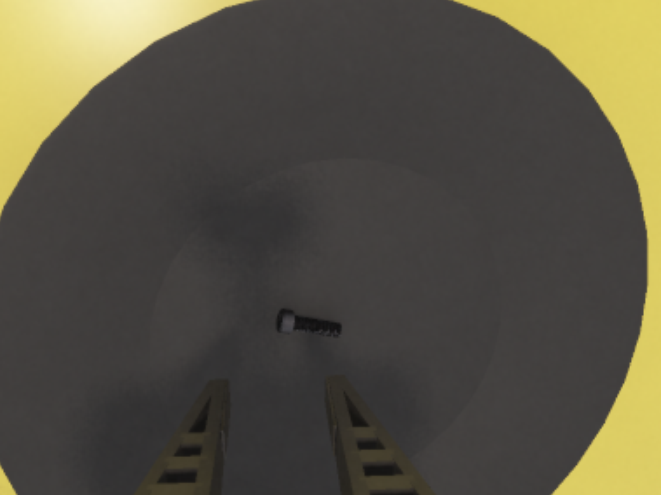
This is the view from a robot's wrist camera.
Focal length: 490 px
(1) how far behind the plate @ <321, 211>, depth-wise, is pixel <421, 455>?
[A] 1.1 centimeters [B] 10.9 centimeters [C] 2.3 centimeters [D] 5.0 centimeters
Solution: [D] 5.0 centimeters
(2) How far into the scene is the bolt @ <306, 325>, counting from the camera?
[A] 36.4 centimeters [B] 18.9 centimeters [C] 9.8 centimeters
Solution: [B] 18.9 centimeters
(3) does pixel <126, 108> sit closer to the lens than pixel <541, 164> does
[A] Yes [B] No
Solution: [A] Yes
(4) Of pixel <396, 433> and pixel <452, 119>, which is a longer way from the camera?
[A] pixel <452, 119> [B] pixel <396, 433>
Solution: [B] pixel <396, 433>
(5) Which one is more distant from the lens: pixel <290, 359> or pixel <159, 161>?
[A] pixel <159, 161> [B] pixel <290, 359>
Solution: [B] pixel <290, 359>
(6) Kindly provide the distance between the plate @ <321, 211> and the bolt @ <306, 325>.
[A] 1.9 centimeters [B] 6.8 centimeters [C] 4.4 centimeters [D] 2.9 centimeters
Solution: [C] 4.4 centimeters
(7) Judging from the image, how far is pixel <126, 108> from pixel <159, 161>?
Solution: 2.0 centimeters.
